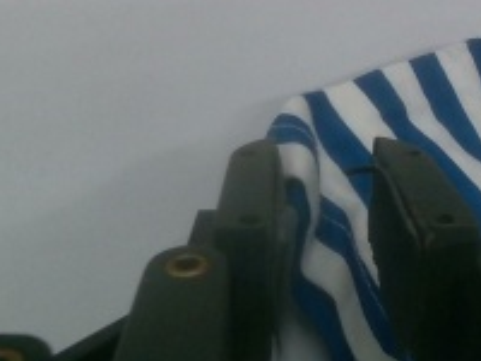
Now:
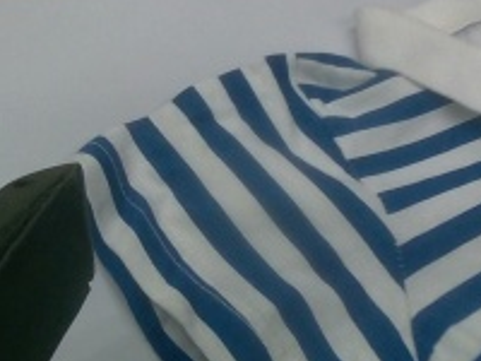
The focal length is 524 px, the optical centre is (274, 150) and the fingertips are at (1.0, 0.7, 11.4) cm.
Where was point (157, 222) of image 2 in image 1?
[358, 248]
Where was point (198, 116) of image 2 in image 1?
[391, 112]
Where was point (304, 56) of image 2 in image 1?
out of view
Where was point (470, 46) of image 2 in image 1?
out of view
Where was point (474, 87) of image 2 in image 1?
out of view
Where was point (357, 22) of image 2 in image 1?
out of view
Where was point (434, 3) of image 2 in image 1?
out of view
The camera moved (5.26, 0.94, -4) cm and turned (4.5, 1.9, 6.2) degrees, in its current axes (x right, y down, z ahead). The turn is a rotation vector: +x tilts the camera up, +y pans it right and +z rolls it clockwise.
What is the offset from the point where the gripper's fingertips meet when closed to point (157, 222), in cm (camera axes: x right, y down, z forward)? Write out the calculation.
Same point in image 1: (358, 248)
Lens distortion: small
Without the rotation = (358, 248) rotated by (-4.5, -1.9, -6.2) degrees = (354, 282)
Parallax in x = 354 − 157 = 197 px
Pixels from centre = 354 − 274 = 80 px
Depth = (focal length × move right − pixels from centre × move ahead) ÷ parallax = (524 × 5.26 − 80 × (-4)) ÷ 197 = (2756.24 − (-320)) ÷ 197 = 3076.24 ÷ 197 = 15.6 cm
Right of the camera = (x − centre x) × depth ÷ focal length = (157 − 274) × 15.6 ÷ 524 = -3.5 cm
Down from the camera = (y − centre y) × depth ÷ focal length = (222 − 150) × 15.6 ÷ 524 = 2.1 cm
Offset = (right, down, depth) − fingertips = (-3.5, 2.1, 15.6) − (1.0, 0.7, 11.4) = (-4.5, 1.4, 4.2) cm
Between the fingers? no
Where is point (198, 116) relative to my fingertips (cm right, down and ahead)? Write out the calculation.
Same point in image 1: (391, 112)
Lens distortion: small
Without the rotation = (391, 112) rotated by (-4.5, -1.9, -6.2) degrees = (370, 142)
Parallax in x = 370 − 198 = 172 px
Pixels from centre = 370 − 274 = 96 px
Depth = (focal length × move right − pixels from centre × move ahead) ÷ parallax = (524 × 5.26 − 96 × (-4)) ÷ 172 = (2756.24 − (-384)) ÷ 172 = 3140.24 ÷ 172 = 18.3 cm
Right of the camera = (x − centre x) × depth ÷ focal length = (198 − 274) × 18.3 ÷ 524 = -2.7 cm
Down from the camera = (y − centre y) × depth ÷ focal length = (116 − 150) × 18.3 ÷ 524 = -1.2 cm
Offset = (right, down, depth) − fingertips = (-2.7, -1.2, 18.3) − (1.0, 0.7, 11.4) = (-3.7, -1.9, 6.9) cm
Between the fingers? no
